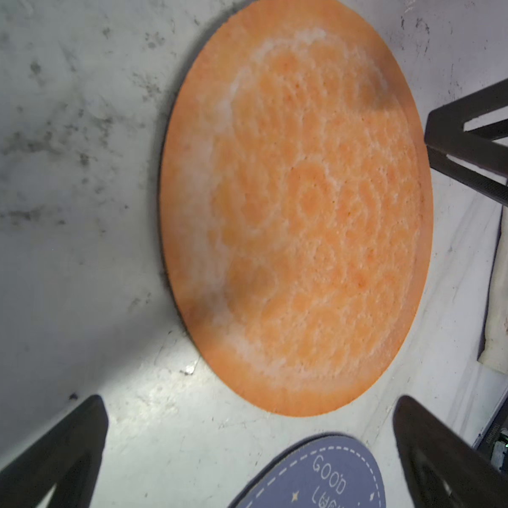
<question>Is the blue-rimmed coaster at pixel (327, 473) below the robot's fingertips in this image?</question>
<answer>Yes.</answer>
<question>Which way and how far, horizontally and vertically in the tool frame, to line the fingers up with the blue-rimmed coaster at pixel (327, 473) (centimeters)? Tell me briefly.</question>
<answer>You'd move 4.5 centimeters right and 11.0 centimeters down.</answer>
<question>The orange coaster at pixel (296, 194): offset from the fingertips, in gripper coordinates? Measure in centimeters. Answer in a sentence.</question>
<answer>It's 2.0 centimeters right, 4.6 centimeters up and 7.9 centimeters forward in the gripper's frame.</answer>
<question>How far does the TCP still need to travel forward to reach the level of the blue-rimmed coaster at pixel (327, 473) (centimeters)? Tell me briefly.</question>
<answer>About 3.8 centimeters along the axis.</answer>
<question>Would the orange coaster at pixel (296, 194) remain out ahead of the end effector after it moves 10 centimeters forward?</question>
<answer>no</answer>
